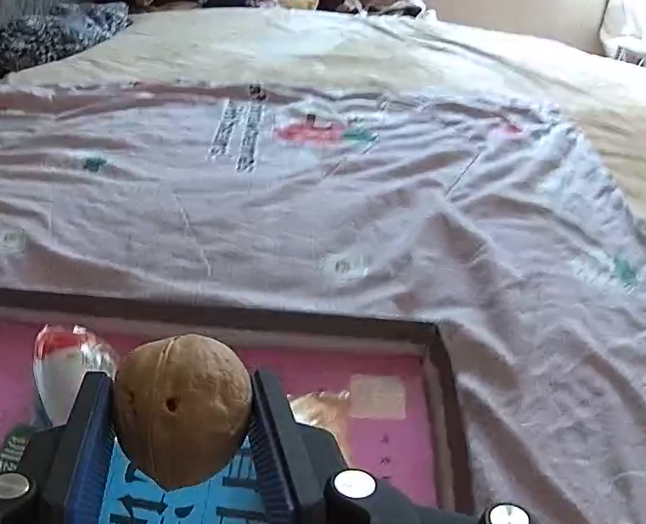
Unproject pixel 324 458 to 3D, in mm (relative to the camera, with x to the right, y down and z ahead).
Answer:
(2, 34, 87)

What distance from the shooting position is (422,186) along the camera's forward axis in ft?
1.635

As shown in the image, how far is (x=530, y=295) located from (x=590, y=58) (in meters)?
1.228

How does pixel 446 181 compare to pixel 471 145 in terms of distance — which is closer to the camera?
pixel 446 181

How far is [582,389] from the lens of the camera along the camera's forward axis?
31.7 cm

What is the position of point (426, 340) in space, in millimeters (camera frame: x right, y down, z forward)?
(66, 48, 322)

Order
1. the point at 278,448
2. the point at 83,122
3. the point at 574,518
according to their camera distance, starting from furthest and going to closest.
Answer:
1. the point at 83,122
2. the point at 574,518
3. the point at 278,448

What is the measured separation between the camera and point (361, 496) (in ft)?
0.240

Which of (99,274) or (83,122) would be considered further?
(83,122)

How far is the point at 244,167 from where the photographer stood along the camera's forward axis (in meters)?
0.511

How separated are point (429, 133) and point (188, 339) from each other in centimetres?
56.8

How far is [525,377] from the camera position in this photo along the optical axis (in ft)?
1.059

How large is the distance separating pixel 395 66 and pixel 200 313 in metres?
0.761

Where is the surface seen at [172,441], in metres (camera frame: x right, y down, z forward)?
(-0.029, 0.037, 0.099)

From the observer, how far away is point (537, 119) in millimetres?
703

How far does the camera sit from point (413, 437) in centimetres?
28.3

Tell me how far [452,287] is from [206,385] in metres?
0.306

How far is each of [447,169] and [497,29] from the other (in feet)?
7.648

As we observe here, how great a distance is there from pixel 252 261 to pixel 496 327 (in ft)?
0.609

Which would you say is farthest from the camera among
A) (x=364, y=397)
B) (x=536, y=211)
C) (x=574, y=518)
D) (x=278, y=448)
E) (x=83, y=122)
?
(x=83, y=122)

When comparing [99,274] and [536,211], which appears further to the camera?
[536,211]

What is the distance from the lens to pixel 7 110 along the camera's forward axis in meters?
0.626

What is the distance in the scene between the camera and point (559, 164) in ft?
1.908
